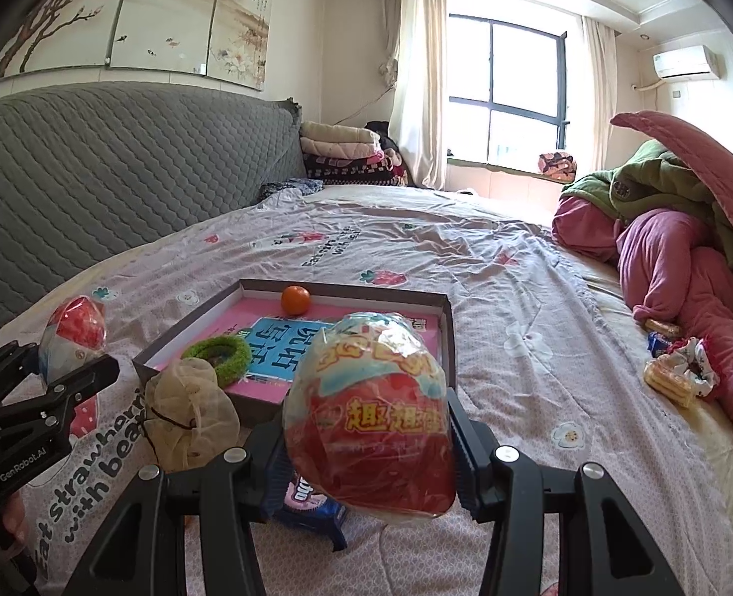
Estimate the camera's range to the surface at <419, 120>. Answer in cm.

Around 229.1 centimetres

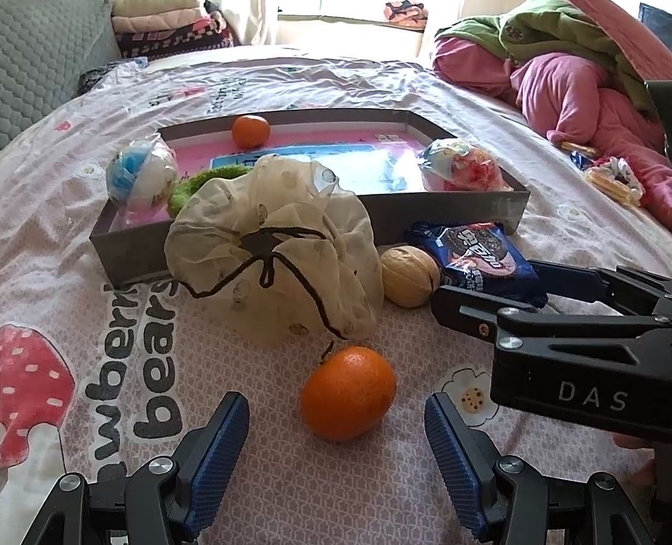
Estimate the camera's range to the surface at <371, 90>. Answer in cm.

Around 57.0 centimetres

